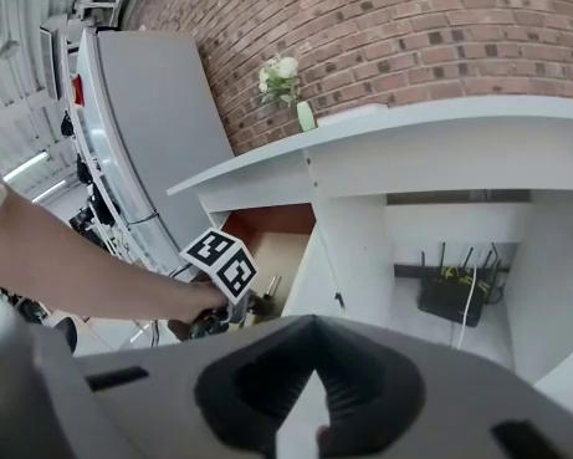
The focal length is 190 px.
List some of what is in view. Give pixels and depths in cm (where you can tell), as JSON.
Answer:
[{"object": "brick wall", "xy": [428, 20]}, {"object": "black router", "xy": [459, 289], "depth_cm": 54.5}]

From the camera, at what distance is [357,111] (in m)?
0.388

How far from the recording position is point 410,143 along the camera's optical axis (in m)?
0.146

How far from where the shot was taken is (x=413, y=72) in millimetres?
407

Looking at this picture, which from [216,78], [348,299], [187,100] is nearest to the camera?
[348,299]

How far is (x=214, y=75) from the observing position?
81.0cm

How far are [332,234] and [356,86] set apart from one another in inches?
23.36

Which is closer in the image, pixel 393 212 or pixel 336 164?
pixel 336 164

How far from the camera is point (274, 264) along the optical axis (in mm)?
440

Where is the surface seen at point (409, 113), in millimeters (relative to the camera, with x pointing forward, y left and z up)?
(93, -77, 77)

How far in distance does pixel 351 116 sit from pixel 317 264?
371mm

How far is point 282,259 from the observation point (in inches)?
17.06

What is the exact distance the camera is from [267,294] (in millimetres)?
394

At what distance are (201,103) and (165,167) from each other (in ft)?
1.180

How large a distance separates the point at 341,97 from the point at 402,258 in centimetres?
69.6

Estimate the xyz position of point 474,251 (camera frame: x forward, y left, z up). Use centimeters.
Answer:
(51.5, -73.1, -9.5)

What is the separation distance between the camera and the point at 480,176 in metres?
0.118

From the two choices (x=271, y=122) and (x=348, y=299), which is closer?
(x=348, y=299)
